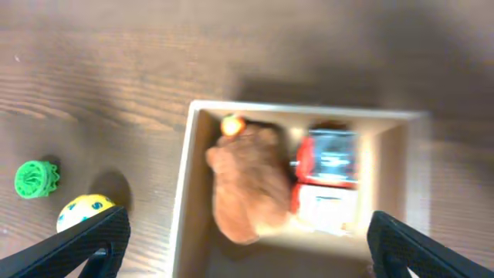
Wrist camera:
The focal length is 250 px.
The distance separating the brown plush toy located at <251, 197> from the fingertips is 129 mm.
To grasp the green toy located at <36, 174>, the jaws have to slide left.
To line the gripper up with the box located at <296, 254> in its own frame, it must move 168 mm down.
Seen from the wrist camera, the box located at <296, 254> is offset from the fingertips by 58 mm to the right.
